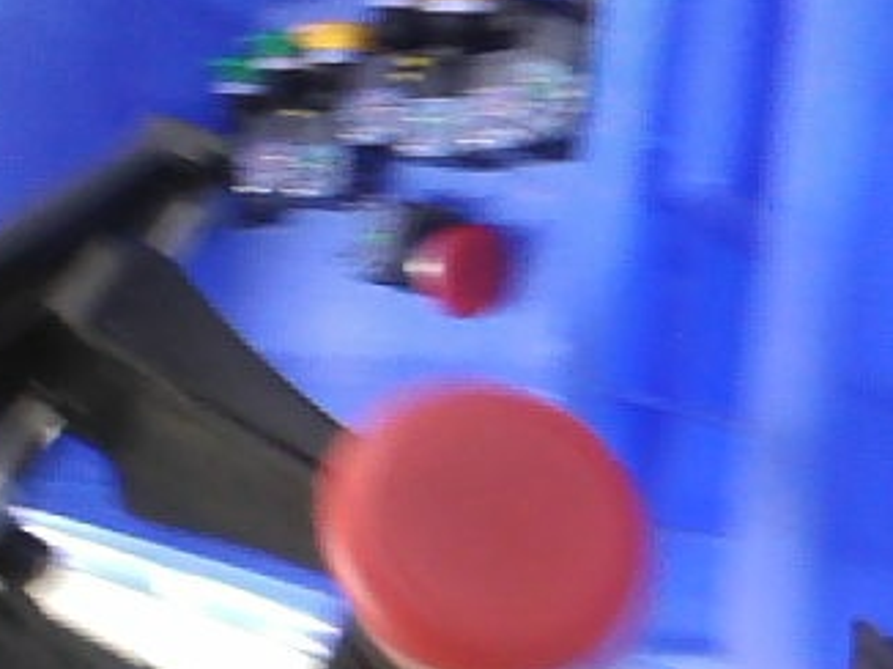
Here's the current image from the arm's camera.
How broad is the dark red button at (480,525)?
3.3cm.
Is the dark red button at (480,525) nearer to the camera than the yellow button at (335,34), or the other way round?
The dark red button.
